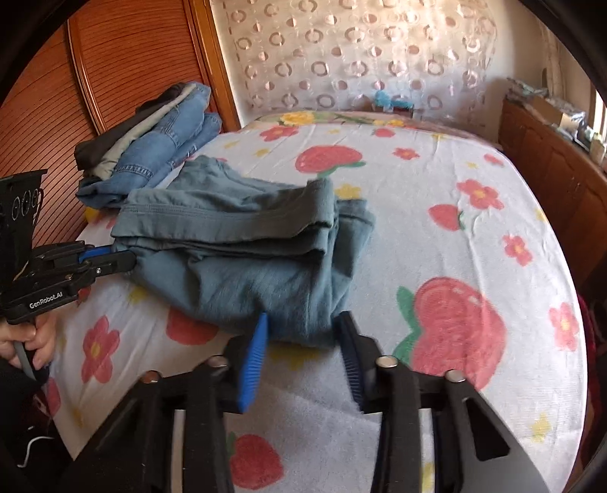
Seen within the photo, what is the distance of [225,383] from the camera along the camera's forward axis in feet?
0.23

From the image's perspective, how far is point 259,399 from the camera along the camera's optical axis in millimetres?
111

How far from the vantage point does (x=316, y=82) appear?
1.48 metres

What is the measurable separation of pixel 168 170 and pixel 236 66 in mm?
1926

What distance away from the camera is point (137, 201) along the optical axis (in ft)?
0.57

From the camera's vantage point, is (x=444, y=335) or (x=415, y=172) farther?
(x=415, y=172)

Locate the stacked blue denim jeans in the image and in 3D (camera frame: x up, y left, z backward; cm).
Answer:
(171, 148), at (16.7, 19.7, -29.7)

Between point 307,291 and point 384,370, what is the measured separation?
62 mm

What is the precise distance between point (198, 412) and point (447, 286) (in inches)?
5.77

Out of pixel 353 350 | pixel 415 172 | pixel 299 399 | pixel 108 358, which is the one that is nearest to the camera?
pixel 353 350

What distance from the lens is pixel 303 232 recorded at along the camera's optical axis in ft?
0.46

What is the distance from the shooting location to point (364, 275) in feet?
0.49

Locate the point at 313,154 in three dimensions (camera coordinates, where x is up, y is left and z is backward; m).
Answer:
(0.123, -0.013, -0.266)

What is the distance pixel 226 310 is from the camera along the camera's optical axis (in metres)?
0.13

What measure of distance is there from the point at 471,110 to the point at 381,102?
716 millimetres

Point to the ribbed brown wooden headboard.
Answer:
[125,68]

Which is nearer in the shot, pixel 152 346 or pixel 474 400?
pixel 474 400

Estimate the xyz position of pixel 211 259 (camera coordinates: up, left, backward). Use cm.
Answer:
(0.0, 6.1, -15.5)

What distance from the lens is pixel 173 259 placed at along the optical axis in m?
0.16
